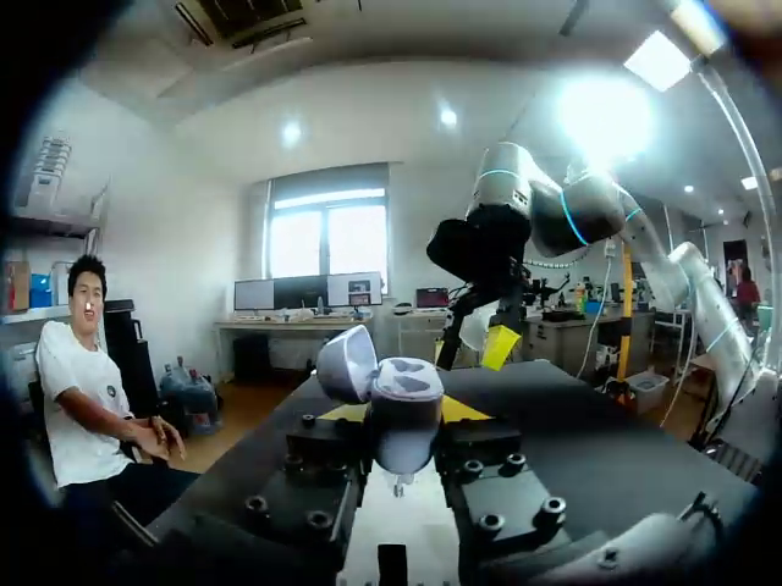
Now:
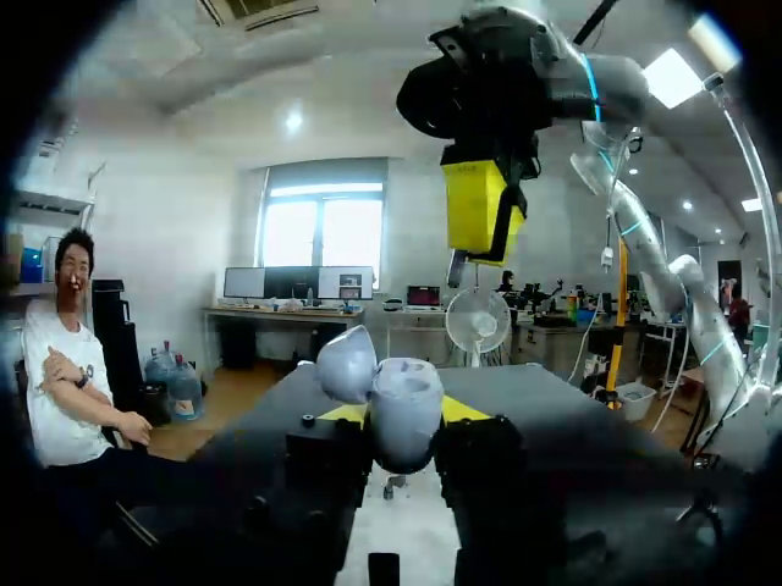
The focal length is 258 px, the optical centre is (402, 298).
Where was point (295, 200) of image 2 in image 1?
[299, 211]
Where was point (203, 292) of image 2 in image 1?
[213, 307]
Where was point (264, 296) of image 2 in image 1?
[274, 307]
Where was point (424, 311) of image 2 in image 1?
[434, 313]
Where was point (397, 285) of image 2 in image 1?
[406, 288]
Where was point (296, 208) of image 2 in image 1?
[300, 218]
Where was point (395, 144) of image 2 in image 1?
[394, 149]
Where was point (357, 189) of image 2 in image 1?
[360, 196]
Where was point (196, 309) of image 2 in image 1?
[207, 324]
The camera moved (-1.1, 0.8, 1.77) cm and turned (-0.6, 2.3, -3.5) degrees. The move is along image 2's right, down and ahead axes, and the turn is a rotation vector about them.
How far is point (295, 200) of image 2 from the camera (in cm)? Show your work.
In image 1: (299, 211)
Lens distortion: too large to triangulate
Depth by eye ~ 287.1 cm
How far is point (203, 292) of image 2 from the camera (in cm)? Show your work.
In image 1: (213, 307)
Lens distortion: too large to triangulate
Depth by eye ~ 212.1 cm
